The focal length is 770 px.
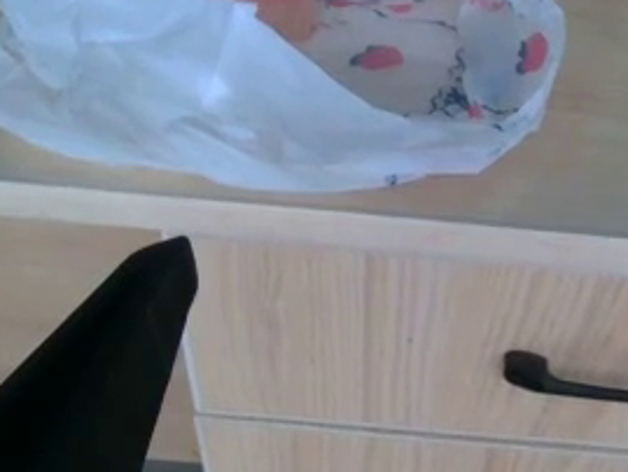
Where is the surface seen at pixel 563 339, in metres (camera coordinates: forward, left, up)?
(0.334, -0.113, -0.047)

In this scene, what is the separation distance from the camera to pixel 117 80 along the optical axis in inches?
10.27

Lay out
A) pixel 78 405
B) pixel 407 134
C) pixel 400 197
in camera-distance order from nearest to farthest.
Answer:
pixel 78 405, pixel 407 134, pixel 400 197

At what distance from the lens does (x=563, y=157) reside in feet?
1.16

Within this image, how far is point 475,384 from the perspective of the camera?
0.36 metres

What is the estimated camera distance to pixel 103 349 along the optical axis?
102mm

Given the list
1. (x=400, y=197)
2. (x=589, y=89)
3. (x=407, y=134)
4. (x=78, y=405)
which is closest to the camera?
(x=78, y=405)

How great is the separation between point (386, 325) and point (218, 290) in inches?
2.98

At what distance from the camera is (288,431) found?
1.340 feet

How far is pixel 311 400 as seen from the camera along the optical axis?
0.39 m

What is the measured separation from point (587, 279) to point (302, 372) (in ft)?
0.48

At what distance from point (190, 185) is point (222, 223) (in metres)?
0.02

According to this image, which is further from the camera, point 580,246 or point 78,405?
point 580,246

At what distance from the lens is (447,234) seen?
0.31 metres

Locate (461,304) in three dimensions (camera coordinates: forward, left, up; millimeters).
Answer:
(329, -65, -30)

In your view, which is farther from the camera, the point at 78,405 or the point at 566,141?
the point at 566,141

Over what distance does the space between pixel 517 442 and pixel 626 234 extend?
136mm

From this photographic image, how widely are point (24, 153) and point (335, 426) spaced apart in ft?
0.64

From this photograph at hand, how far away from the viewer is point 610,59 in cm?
43.2

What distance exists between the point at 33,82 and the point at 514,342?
216 millimetres

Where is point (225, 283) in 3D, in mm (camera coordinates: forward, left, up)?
(344, 37, -22)

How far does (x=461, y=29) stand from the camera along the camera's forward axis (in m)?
0.44

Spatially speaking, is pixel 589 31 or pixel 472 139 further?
pixel 589 31
